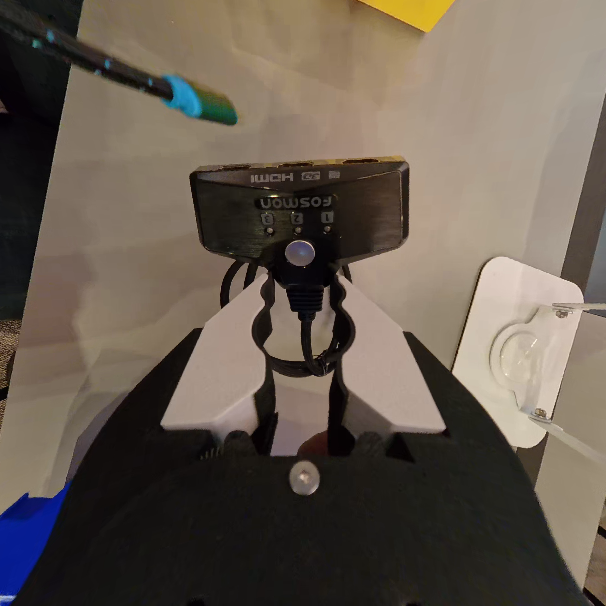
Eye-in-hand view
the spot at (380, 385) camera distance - 2.9 inches
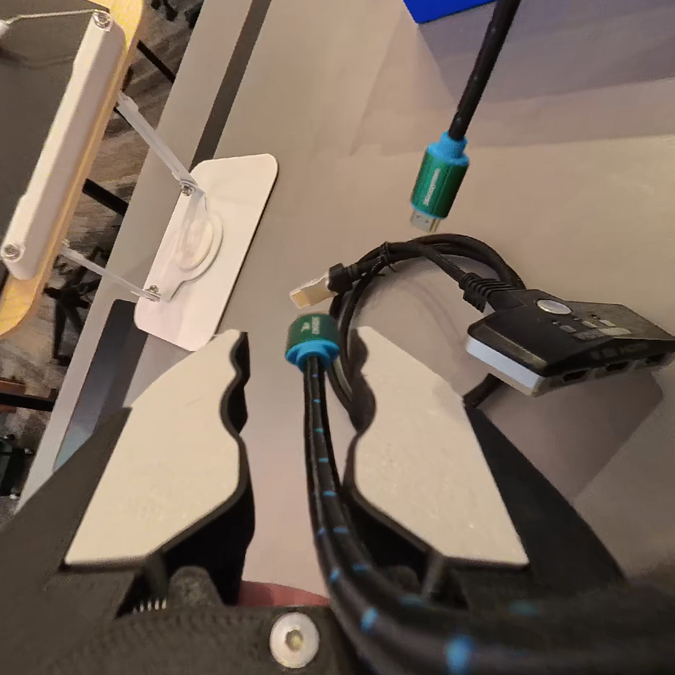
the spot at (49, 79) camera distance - 11.8 inches
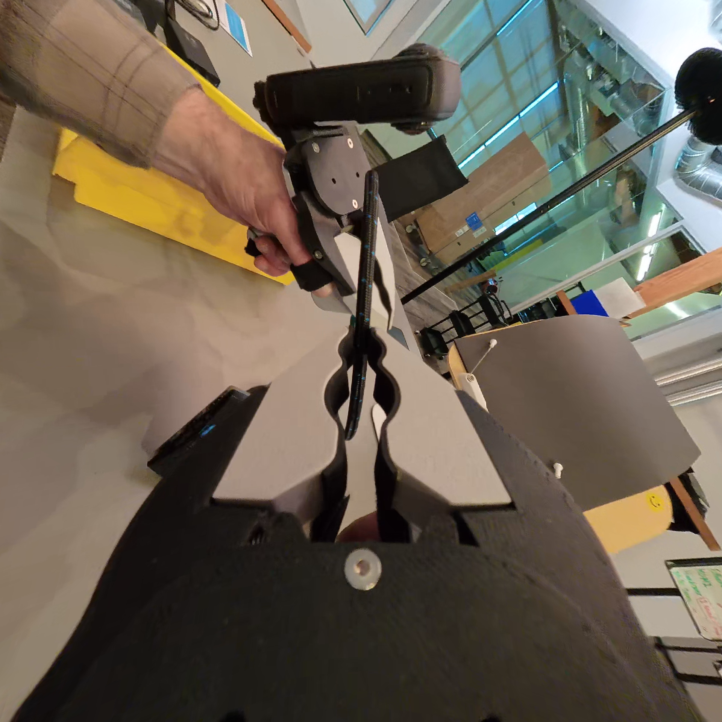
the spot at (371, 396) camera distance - 22.0 inches
